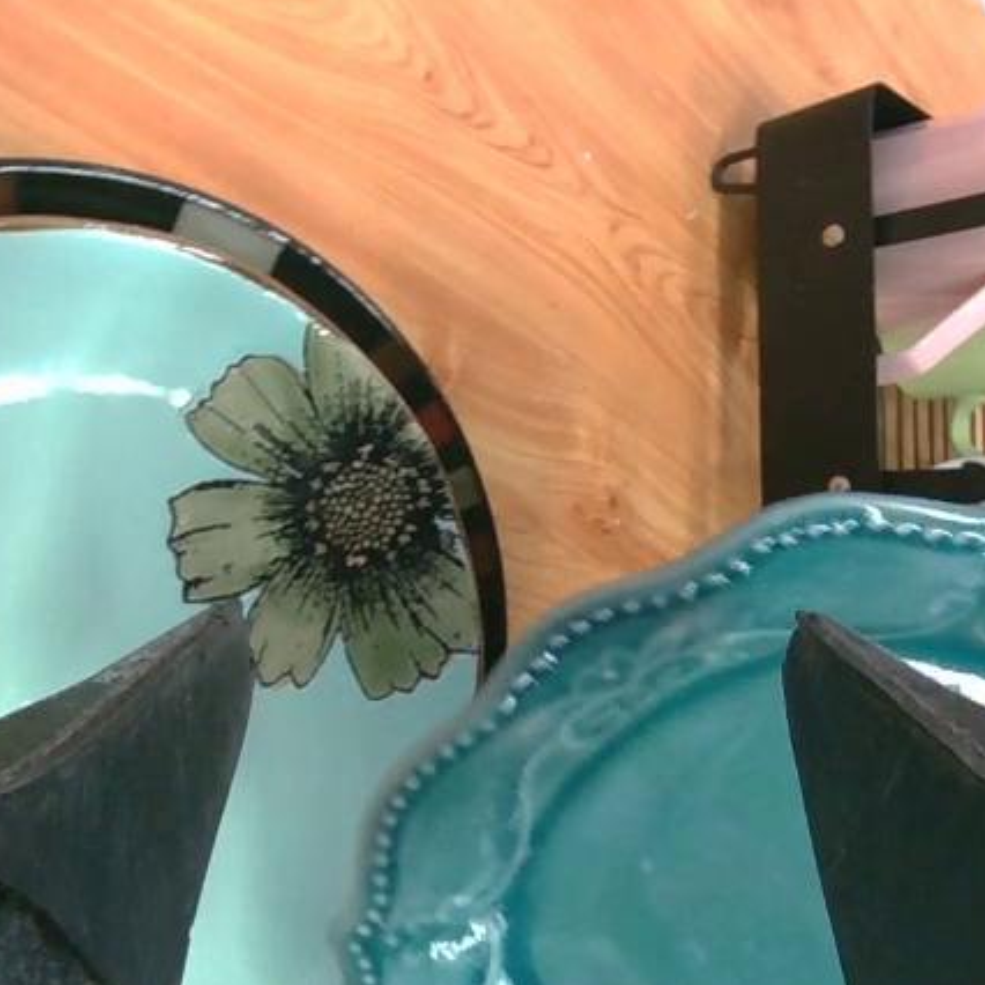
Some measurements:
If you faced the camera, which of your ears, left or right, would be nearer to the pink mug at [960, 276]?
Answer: left
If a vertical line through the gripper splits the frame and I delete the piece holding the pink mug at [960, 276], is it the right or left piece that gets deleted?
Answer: right
